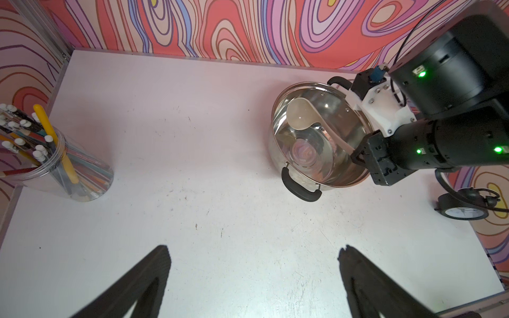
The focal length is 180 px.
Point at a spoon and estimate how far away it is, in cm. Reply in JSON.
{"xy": [303, 111], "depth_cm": 49.8}
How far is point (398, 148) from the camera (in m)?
0.229
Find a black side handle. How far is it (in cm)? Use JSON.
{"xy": [305, 194], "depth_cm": 32.7}
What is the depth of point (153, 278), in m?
0.082
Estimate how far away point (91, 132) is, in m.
0.418
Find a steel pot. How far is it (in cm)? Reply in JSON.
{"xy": [315, 166], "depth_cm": 49.7}
